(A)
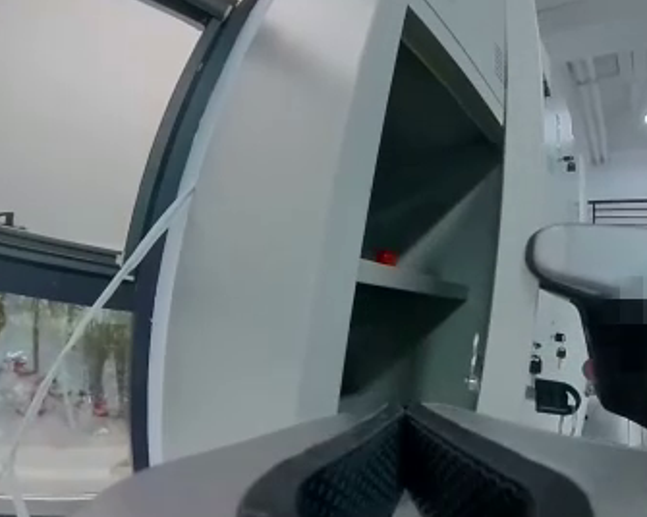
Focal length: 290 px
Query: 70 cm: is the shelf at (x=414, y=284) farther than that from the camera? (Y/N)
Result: N
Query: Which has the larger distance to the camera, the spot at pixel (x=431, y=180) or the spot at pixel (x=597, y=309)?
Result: spot at pixel (x=431, y=180)
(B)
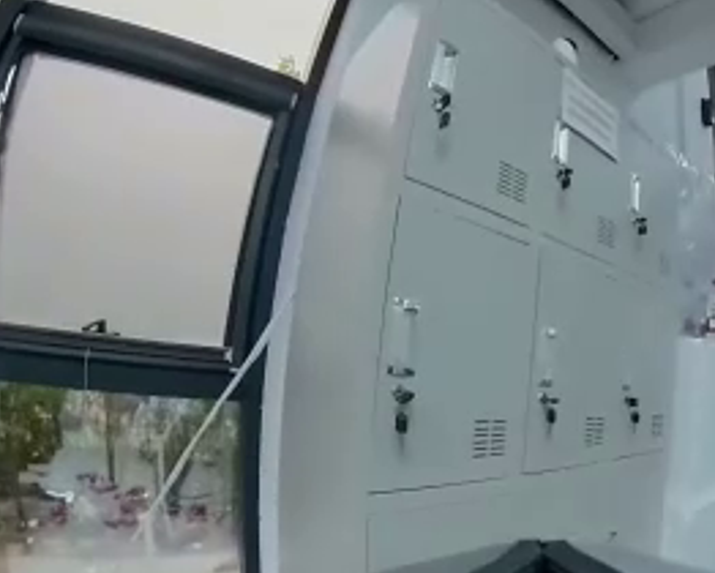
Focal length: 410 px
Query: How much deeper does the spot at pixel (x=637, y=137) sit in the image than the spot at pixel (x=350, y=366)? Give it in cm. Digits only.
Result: 32.7
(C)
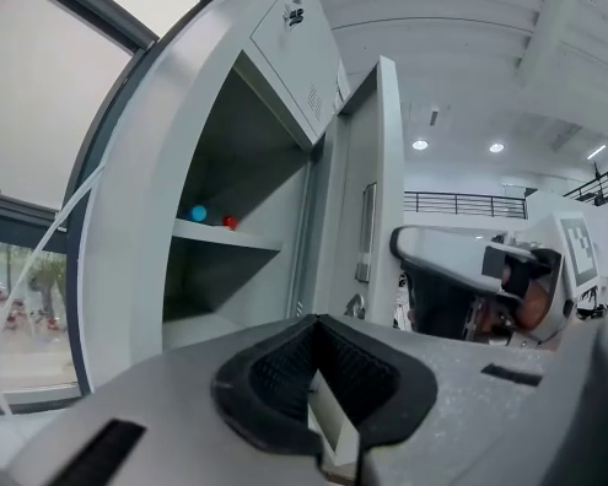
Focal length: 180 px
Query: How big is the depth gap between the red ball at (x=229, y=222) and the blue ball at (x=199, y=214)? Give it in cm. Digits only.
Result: 7.4
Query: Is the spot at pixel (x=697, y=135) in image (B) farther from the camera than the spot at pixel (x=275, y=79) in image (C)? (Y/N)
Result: Y
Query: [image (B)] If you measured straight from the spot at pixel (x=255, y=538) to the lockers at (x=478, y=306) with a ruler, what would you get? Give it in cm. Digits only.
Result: 96.0
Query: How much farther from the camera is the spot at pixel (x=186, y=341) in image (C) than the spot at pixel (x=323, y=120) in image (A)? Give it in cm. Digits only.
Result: 13.1
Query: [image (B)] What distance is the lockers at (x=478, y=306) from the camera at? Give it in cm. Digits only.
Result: 64.1
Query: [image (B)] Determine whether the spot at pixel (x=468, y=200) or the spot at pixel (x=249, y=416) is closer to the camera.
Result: spot at pixel (x=468, y=200)
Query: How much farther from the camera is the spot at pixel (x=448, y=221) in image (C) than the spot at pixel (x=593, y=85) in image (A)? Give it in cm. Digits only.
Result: 205.7
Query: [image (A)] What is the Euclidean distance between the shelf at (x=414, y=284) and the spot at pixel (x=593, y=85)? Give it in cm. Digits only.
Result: 596.4
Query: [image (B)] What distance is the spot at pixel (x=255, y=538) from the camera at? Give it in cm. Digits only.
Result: 110.7
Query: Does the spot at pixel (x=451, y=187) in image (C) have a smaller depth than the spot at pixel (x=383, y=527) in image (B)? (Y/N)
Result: N
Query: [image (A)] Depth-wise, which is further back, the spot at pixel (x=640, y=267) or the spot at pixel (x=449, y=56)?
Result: spot at pixel (x=449, y=56)
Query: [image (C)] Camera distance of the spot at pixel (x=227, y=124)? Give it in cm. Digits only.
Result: 34.4
